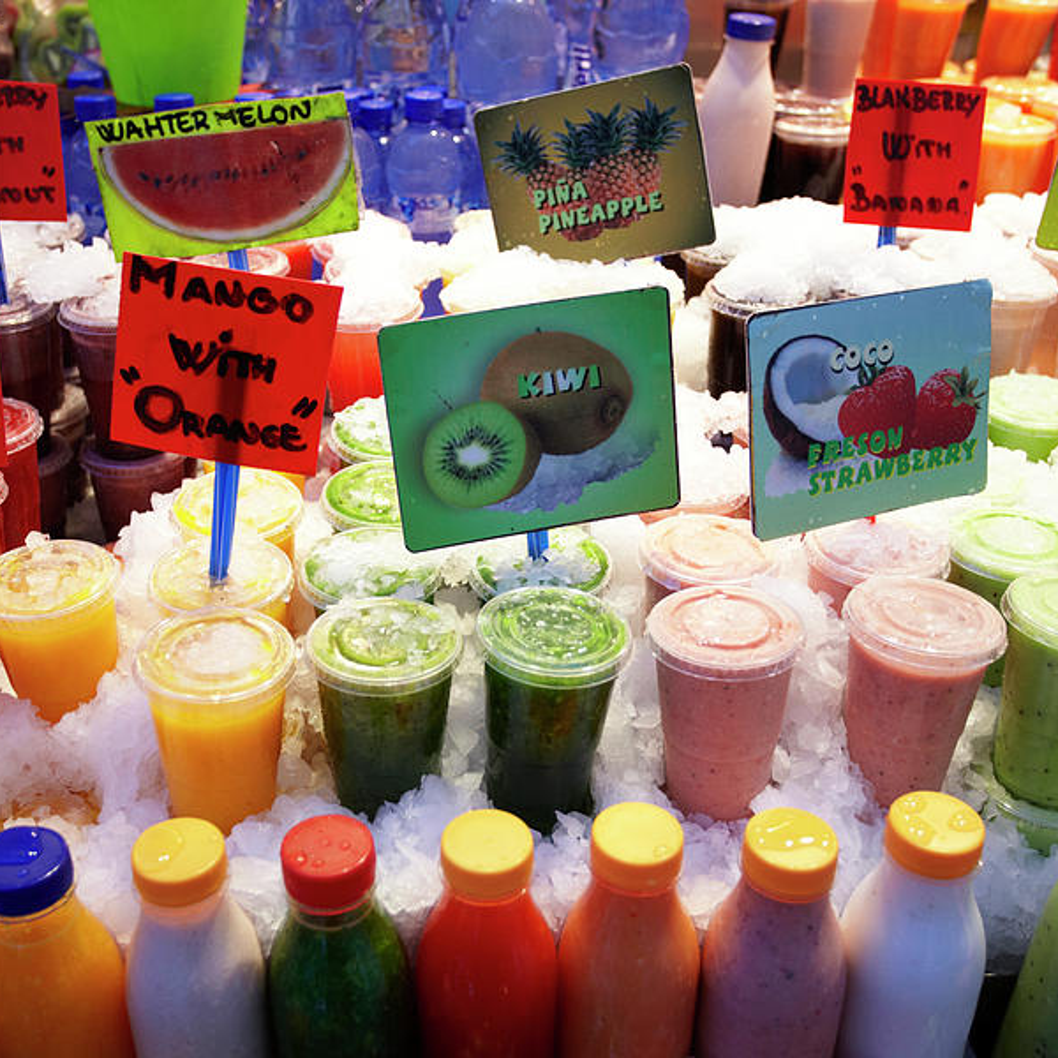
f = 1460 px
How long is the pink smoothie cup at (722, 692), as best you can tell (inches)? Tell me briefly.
The actual length of the pink smoothie cup at (722, 692) is close to 4.6 in.
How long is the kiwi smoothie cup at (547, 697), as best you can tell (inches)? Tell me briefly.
The actual length of the kiwi smoothie cup at (547, 697) is close to 4.7 in.
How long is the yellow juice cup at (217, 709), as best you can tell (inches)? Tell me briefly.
The actual length of the yellow juice cup at (217, 709) is close to 4.3 in.
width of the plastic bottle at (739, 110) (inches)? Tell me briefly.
The breadth of the plastic bottle at (739, 110) is about 2.8 in.
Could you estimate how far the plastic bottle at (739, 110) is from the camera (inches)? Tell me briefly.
Measured from the camera, the plastic bottle at (739, 110) is 53.1 in away.
